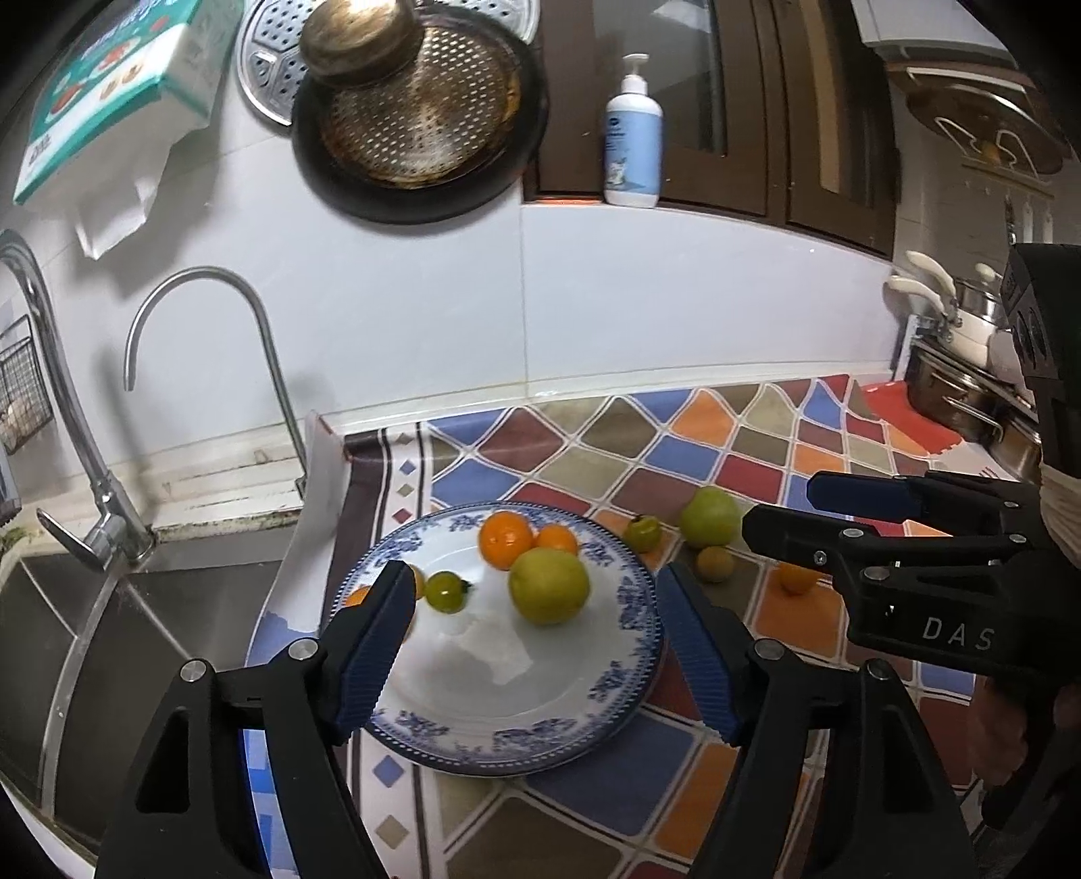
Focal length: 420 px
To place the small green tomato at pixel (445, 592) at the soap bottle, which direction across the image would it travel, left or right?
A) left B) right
B
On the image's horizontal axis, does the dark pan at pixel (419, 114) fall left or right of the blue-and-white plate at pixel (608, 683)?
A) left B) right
A
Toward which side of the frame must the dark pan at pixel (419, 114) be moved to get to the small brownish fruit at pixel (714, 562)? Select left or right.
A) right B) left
A
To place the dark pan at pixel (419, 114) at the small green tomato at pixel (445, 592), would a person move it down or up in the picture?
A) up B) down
B
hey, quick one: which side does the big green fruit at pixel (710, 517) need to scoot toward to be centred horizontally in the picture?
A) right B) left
B
